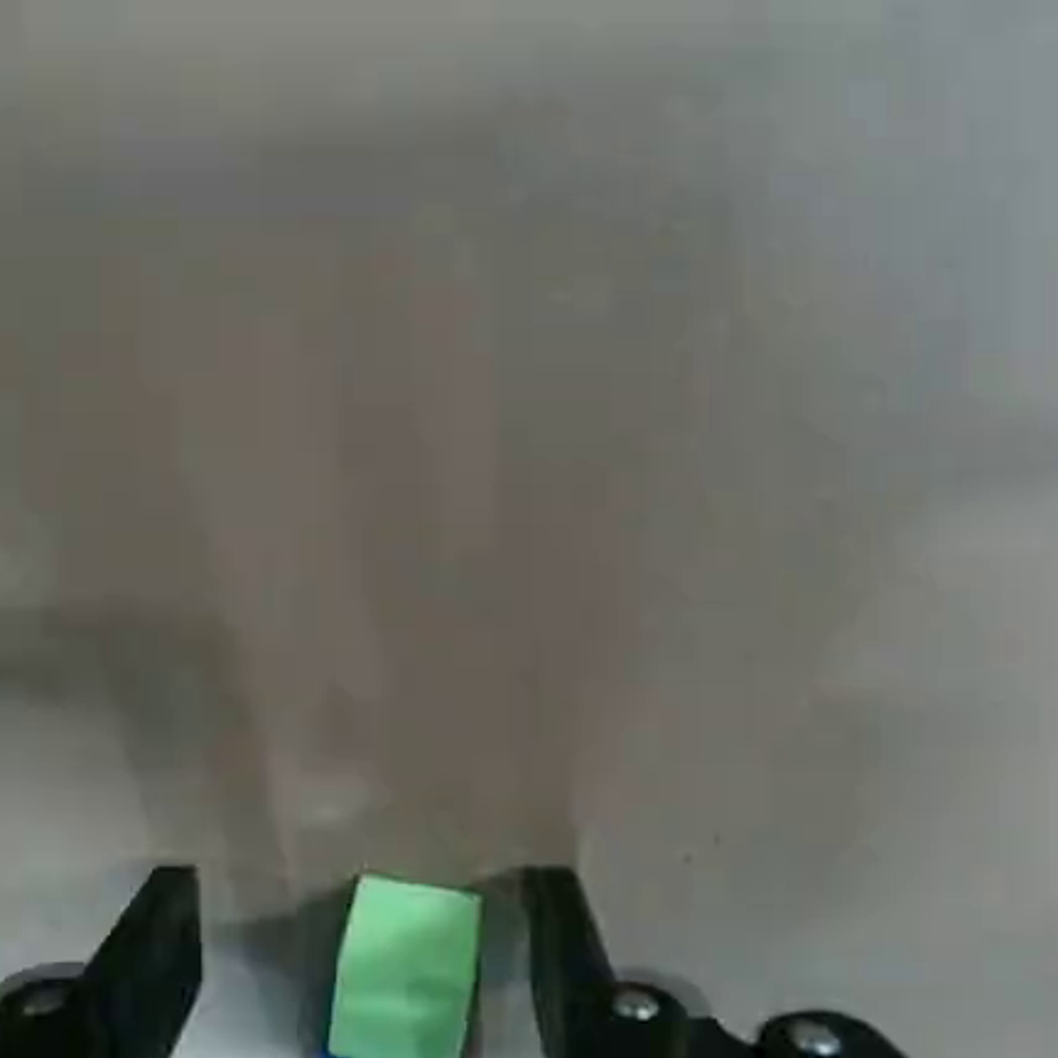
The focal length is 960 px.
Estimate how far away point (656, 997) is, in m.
0.105
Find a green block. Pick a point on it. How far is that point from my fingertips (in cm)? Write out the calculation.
Where the fingertips would meet: at (368, 911), depth: about 15.6 cm
Green block: at (411, 934), depth: about 14.5 cm
Forward = object depth - fingertip depth = 14.5 - 15.6 = -1.1 cm
Right of the fingertips: about 0.7 cm
Down from the fingertips: about 0.0 cm
Total distance = sqrt(forward^2 + right^2 + down^2) = sqrt((-1.1)^2 + 0.7^2 + 0.0^2) = 1.3 cm
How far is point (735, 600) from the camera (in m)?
0.135
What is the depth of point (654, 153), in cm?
11.5
